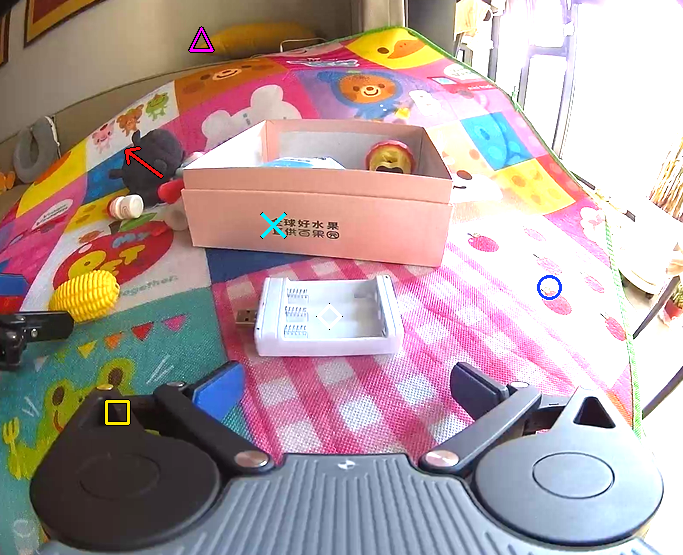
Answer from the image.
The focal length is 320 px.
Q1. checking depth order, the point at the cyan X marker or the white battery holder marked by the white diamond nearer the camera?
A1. the white battery holder marked by the white diamond

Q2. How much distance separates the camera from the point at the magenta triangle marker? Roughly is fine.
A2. roughly 965 millimeters

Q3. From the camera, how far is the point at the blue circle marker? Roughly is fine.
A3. roughly 221 millimeters

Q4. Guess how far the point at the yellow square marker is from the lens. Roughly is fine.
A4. roughly 64 millimeters

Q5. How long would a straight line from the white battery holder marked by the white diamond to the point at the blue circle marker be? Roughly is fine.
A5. roughly 180 millimeters

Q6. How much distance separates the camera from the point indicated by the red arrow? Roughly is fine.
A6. roughly 415 millimeters

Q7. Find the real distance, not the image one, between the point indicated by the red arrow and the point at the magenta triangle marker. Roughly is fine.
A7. roughly 974 millimeters

